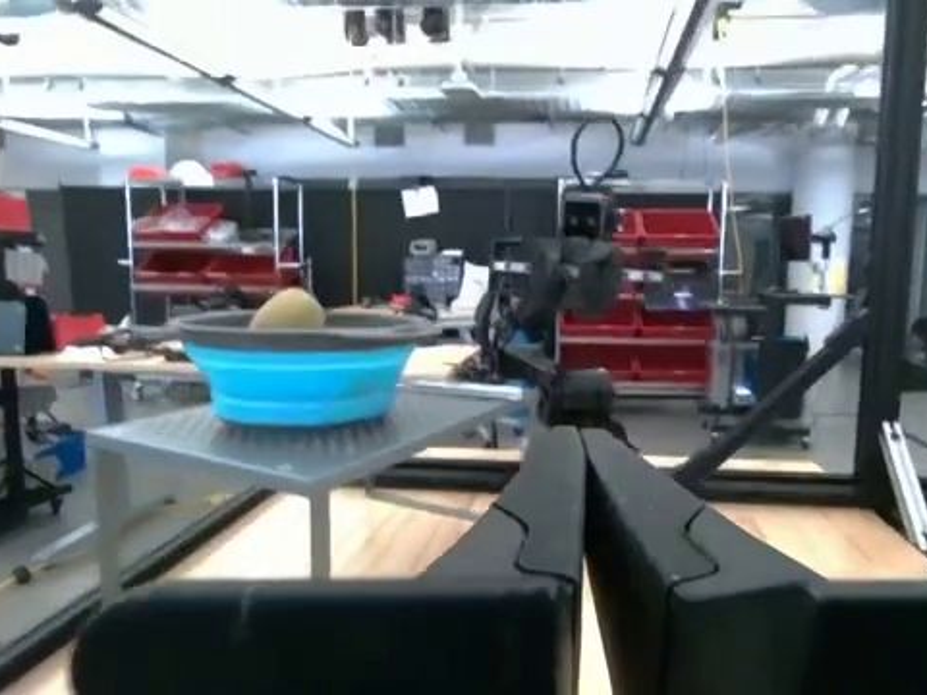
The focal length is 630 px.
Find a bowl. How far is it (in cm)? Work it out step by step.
Location: (311, 377)
Endpoints: (197, 368), (404, 368)
Apparent size = 404 - 197 = 207 px
Physical size ~ 15.3 cm
Distance = focal length * physical size / apparent size = 630 * 15.3 / 207 = 46.6 cm
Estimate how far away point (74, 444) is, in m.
3.022
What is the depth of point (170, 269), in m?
4.907
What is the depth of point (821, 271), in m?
4.045
